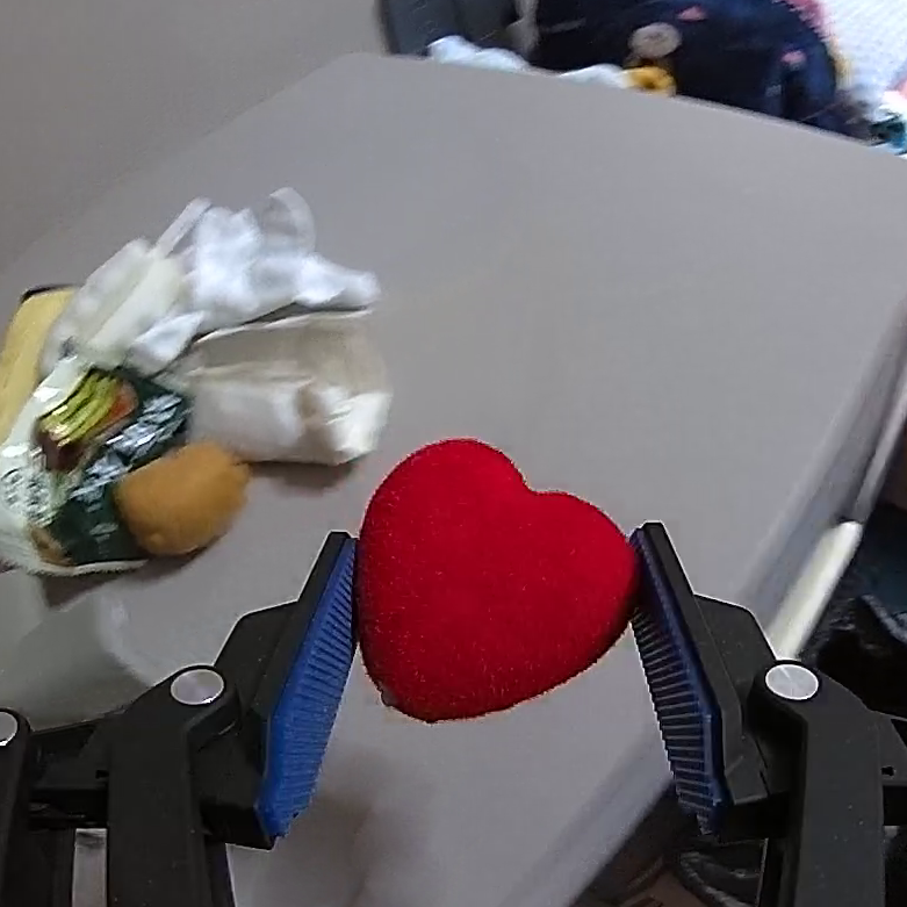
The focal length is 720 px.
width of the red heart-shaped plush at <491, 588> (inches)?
Around 1.7 in.

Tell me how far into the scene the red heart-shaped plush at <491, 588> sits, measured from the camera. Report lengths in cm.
Around 10.5 cm.

